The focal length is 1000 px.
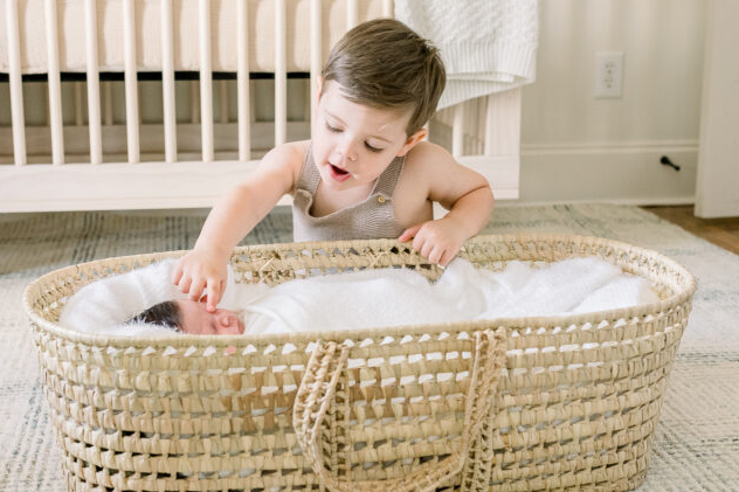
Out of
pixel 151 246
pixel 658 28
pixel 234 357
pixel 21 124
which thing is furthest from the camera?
pixel 658 28

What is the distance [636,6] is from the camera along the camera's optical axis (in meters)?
2.48

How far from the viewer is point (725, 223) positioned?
2.36m

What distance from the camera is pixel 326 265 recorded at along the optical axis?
1.29m

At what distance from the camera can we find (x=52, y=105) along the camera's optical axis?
1.76m

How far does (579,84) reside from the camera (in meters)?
2.49

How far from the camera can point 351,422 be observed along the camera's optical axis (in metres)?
0.89

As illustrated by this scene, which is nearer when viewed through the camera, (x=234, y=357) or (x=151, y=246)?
(x=234, y=357)

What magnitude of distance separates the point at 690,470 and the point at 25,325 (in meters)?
1.00

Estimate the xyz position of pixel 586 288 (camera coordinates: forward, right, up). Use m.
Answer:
(1.20, 0.26, -0.05)

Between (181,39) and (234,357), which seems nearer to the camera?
(234,357)

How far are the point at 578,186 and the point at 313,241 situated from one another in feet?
4.47

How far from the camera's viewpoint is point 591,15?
2.46 meters

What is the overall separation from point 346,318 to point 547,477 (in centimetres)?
29

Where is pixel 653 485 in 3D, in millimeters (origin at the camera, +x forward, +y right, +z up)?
(1045, 291, -246)

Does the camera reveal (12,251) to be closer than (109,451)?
No

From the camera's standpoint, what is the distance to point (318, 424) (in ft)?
2.80

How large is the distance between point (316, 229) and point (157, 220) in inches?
40.2

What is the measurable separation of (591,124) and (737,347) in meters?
1.15

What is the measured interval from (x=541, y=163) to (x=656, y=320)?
159 centimetres

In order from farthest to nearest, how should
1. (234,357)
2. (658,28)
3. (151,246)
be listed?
(658,28)
(151,246)
(234,357)

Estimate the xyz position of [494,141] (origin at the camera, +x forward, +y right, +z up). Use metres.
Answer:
(1.91, 0.24, 0.20)

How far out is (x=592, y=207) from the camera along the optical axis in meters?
2.49
